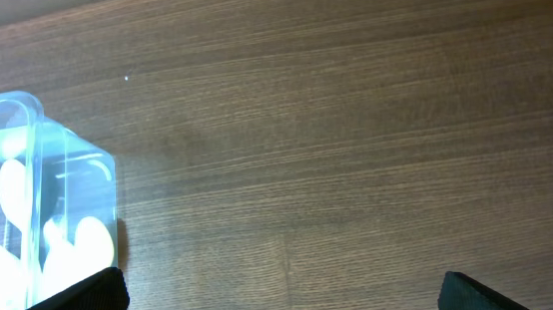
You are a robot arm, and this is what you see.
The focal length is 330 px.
Query: How far left/right must the TCP travel to sit in line with the container at pixel (40, 173)?
Result: Left by 15.5 cm.
Query: distance from camera to the container at pixel (40, 173)?
Result: 20.4 cm.
